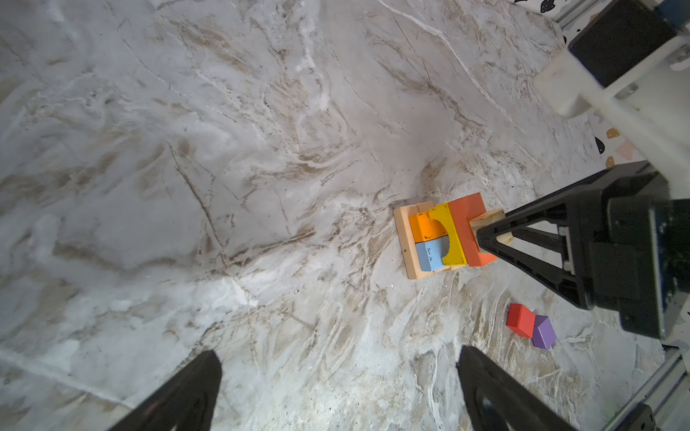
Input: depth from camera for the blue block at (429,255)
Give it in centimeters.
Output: 25.2 centimeters
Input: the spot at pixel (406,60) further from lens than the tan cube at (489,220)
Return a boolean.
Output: True
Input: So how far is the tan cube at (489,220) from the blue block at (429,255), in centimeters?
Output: 6.5 centimeters
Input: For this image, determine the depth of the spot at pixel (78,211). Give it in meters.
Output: 0.172 meters
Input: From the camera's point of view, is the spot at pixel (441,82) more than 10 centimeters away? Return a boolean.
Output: True
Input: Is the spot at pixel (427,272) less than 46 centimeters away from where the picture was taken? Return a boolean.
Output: True
